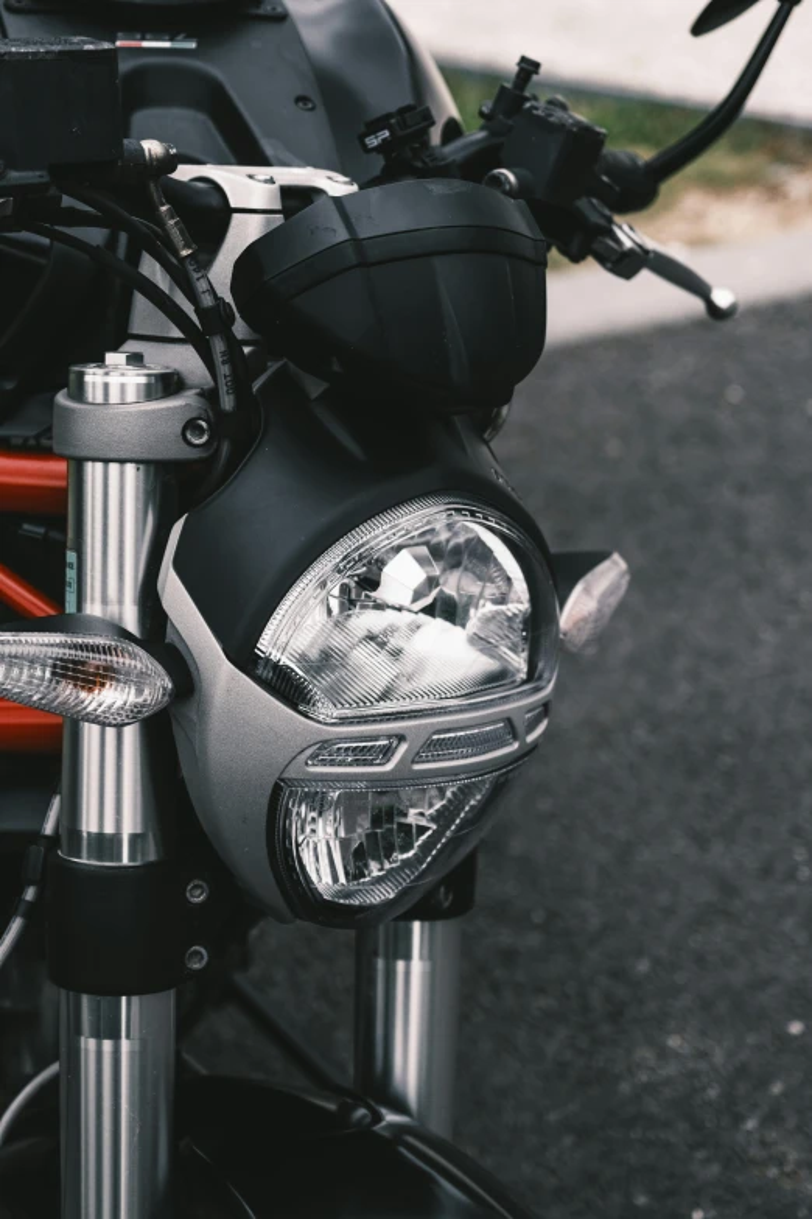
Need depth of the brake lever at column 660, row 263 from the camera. The camera is separated from the brake lever at column 660, row 263 by 168.6 cm.
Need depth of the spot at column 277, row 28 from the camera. The camera is separated from the spot at column 277, row 28 by 164.7 cm.
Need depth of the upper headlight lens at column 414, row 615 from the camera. The camera is separated from the upper headlight lens at column 414, row 615 by 133.9 cm.
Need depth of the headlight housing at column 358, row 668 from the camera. The camera is separated from the headlight housing at column 358, row 668 by 132.3 cm.
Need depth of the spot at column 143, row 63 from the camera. The camera is separated from the spot at column 143, row 63 by 158.4 cm.
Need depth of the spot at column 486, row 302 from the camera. The camera is separated from the spot at column 486, row 302 by 128.0 cm.
